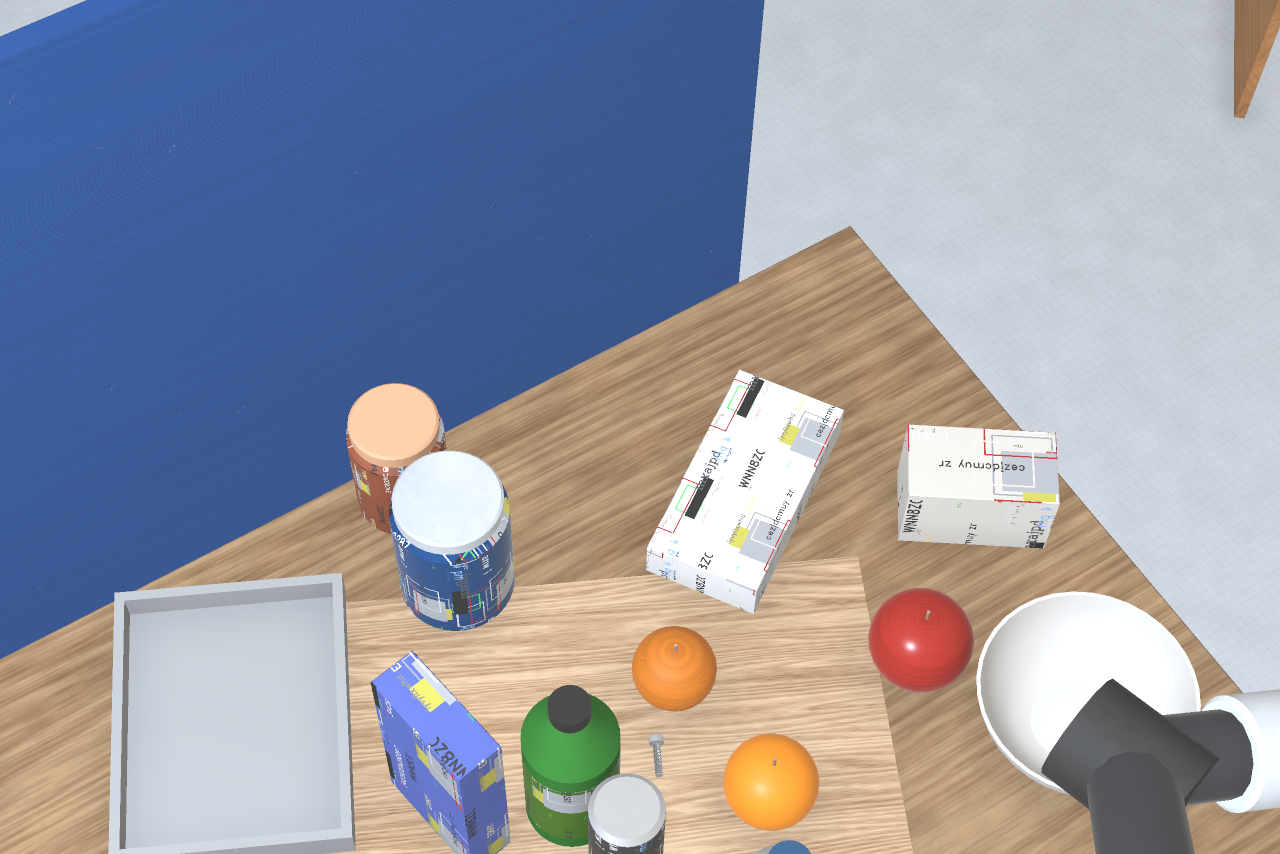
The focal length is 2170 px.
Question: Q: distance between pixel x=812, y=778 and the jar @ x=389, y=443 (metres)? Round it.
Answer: approx. 0.4 m

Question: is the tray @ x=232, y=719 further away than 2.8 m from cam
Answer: no

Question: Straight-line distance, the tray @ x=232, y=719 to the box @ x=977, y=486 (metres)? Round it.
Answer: approx. 0.6 m

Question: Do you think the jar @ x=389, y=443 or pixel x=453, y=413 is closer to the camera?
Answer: the jar @ x=389, y=443

